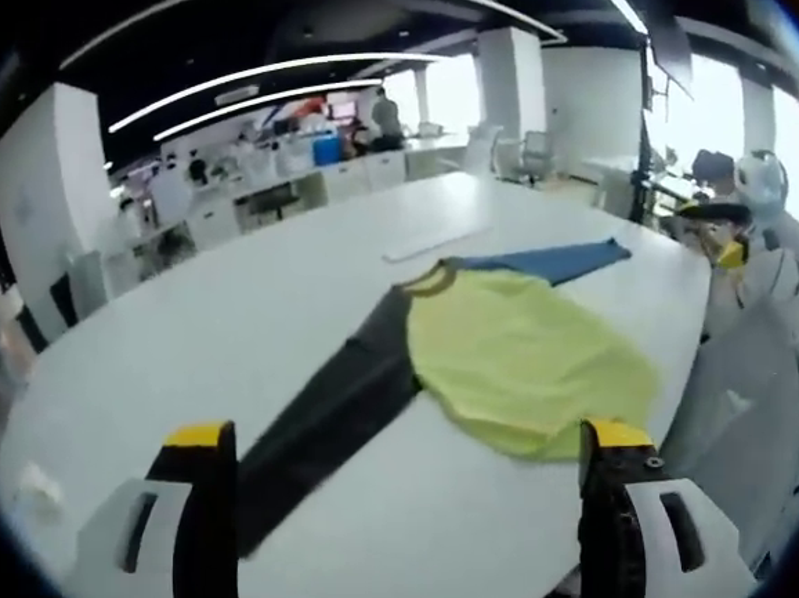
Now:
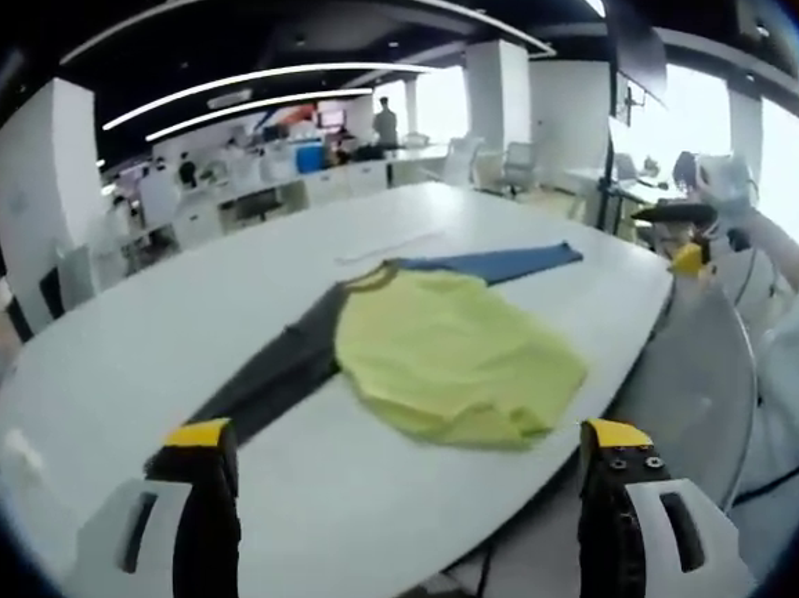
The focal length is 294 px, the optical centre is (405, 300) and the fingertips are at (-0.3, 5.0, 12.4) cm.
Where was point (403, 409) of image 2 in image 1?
[502, 428]
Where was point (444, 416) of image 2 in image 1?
[545, 433]
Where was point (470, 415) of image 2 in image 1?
[570, 430]
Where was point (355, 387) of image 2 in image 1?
[444, 405]
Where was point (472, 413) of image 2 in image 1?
[571, 428]
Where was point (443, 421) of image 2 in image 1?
[544, 439]
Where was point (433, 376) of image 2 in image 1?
[521, 389]
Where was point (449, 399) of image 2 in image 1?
[546, 414]
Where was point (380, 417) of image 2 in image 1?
[478, 438]
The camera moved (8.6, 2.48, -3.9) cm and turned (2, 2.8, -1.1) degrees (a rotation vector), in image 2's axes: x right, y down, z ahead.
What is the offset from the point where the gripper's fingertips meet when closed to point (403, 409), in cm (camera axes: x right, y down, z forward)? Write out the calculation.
Match in image 1: (502, 428)
Lens distortion: too large to triangulate
Depth by eye ≈ 31.0 cm
Right of the camera ≈ -0.2 cm
Down from the camera ≈ 12.1 cm
Offset = (right, down, depth) - fingertips = (-0.2, 12.1, 31.0) - (-0.3, 5.0, 12.4) = (0.1, 7.1, 18.6) cm
Between the fingers? no
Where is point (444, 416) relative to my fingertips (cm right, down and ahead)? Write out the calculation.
Match in image 1: (545, 433)
Lens distortion: too large to triangulate
Depth by eye ≈ 29.6 cm
Right of the camera ≈ 4.1 cm
Down from the camera ≈ 12.4 cm
Offset = (right, down, depth) - fingertips = (4.1, 12.4, 29.6) - (-0.3, 5.0, 12.4) = (4.4, 7.4, 17.2) cm
Between the fingers? no
